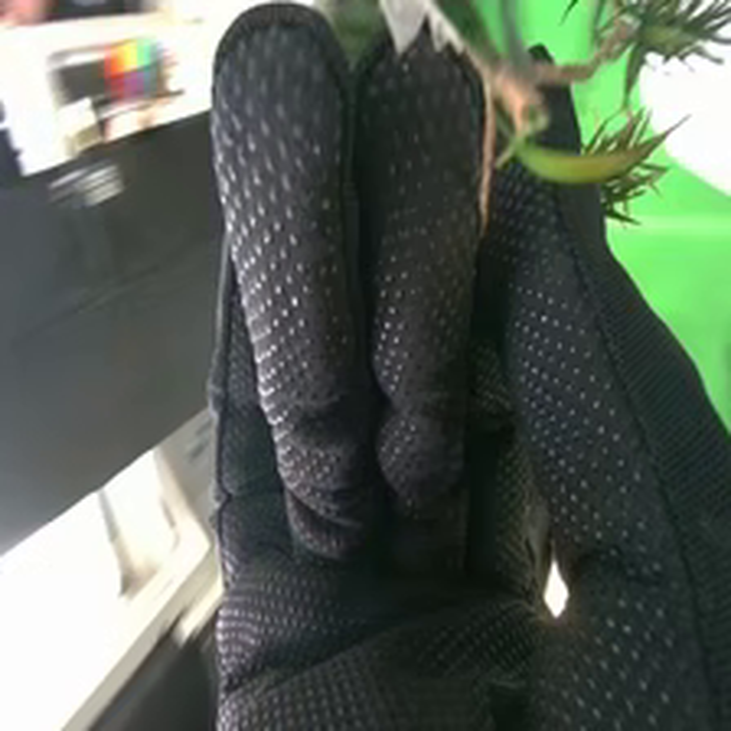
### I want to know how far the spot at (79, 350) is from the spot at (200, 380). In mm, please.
approx 221 mm

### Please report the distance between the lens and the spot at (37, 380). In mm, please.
The depth is 674 mm.

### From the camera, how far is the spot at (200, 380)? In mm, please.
832 mm.

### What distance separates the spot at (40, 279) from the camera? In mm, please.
About 661 mm.

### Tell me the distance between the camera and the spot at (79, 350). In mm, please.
Approximately 703 mm.

